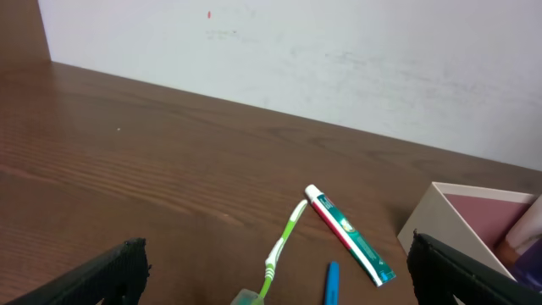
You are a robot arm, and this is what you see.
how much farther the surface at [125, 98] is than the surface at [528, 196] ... 8.2 in
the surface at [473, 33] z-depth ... 19.8 in
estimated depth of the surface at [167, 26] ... 22.1 in
